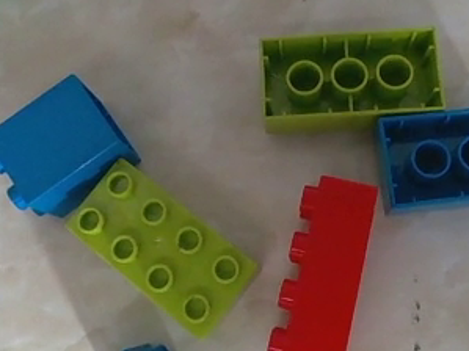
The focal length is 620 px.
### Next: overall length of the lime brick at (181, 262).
0.063 metres.

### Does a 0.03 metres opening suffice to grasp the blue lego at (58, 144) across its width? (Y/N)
N.

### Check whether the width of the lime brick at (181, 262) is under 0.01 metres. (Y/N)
N.

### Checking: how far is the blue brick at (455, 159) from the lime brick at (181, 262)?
0.100 metres.

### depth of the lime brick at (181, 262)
0.211 metres.

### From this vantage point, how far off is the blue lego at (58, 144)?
0.213 metres.

